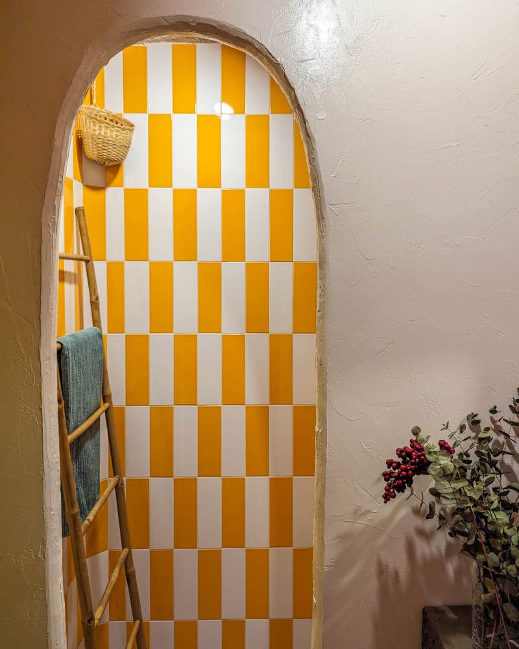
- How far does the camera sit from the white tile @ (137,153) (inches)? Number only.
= 118
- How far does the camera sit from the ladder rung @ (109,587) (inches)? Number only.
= 107
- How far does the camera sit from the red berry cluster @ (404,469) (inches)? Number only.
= 75
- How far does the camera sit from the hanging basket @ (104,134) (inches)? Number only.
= 112
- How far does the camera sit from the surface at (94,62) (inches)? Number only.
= 79
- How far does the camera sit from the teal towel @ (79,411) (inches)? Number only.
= 102
